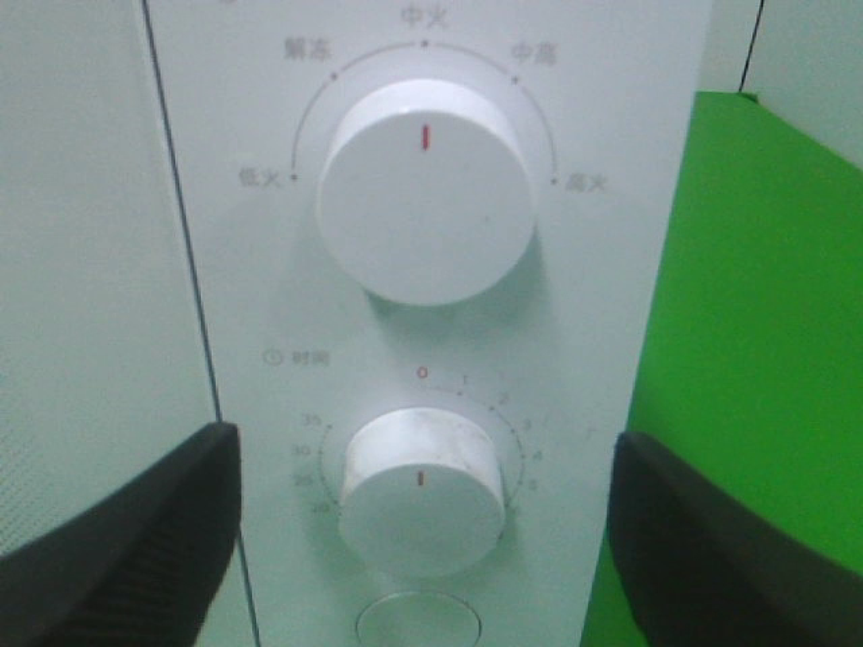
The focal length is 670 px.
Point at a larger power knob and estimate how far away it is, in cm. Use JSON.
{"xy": [424, 188], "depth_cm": 10.8}
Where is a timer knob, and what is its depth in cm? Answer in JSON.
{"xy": [421, 492], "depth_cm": 14.2}
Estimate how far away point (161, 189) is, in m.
0.124
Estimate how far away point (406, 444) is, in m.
0.142
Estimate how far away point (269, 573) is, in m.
0.176
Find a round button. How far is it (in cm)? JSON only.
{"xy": [418, 623], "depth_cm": 19.0}
